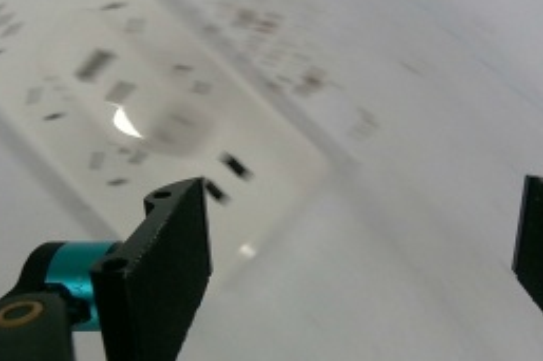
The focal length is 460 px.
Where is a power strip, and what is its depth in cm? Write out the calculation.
Location: (138, 112)
Edge pixels: (33, 147), (172, 5)
Apparent size = √((172 − 33)² + (147 − 5)²) = 199 px
Actual size ≈ 8.8 cm
Depth = focal length × actual size ÷ apparent size = 460 × 8.8 ÷ 199 = 20.3 cm
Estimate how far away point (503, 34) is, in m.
0.211
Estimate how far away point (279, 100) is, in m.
0.220
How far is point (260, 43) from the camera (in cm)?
22.2
